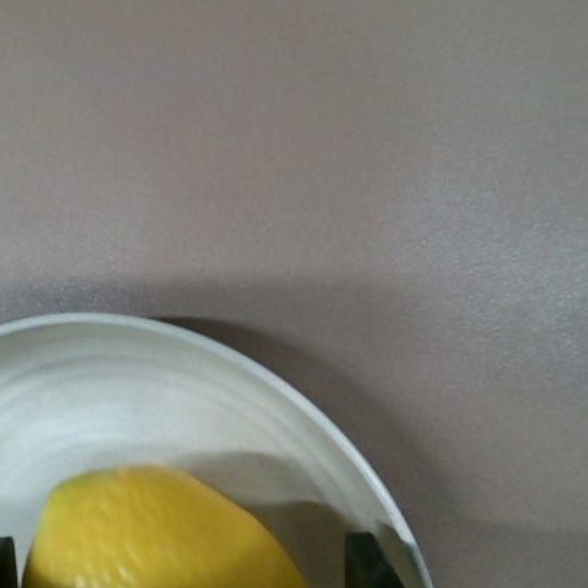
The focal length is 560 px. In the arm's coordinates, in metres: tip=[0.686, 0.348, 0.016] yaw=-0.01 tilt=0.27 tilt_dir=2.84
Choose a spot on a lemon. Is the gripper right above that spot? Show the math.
Lemon: at (169, 580)
Where the gripper would land: (182, 542)
Offset right in the image ≈ 0.010 m (as if seen from straight overhead; perspective puts the point's pixel left of the landing spot)
Offset up in the image ≈ 0.006 m (as if seen from straight overhead; perspective puts the point's pixel below the landing spot)
Image right, in the arm's axes = (cos(yaw), sin(yaw)) = (cos(-0.01), sin(-0.01)) = (1.000, -0.010)
Image up, in the arm's axes = (-sin(yaw), cos(yaw)) = (0.010, 1.000)
Move = offset right × image right + offset up × image up = 0.010 × (1.000, -0.010) + 0.006 × (0.010, 1.000) = (0.010, 0.006) m
Target = tip + move = (0.686, 0.348) + (0.010, 0.006) = (0.696, 0.354) m
Length of the move = √(0.010² + 0.006²) = 0.012 m
Lined up (within 0.02 m)? 0.012 < 0.02, so yes
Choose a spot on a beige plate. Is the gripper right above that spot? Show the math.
Beige plate: at (13, 409)
Where the gripper would land: (182, 542)
Offset right in the image ≈ -0.059 m
Offset up in the image ≈ 0.036 m
Image right, in the arm's axes = (cos(yaw), sin(yaw)) = (cos(-0.01), sin(-0.01)) = (1.000, -0.010)
Image up, in the arm's axes = (-sin(yaw), cos(yaw)) = (0.010, 1.000)
Move = offset right × image right + offset up × image up = -0.059 × (1.000, -0.010) + 0.036 × (0.010, 1.000) = (-0.059, 0.037) m
Target = tip + move = (0.686, 0.348) + (-0.059, 0.037) = (0.627, 0.385) m
Length of the move = √((-0.059)² + 0.037²) = 0.070 m
Lined up (within 0.02 m)? 0.070 ≥ 0.02, so no
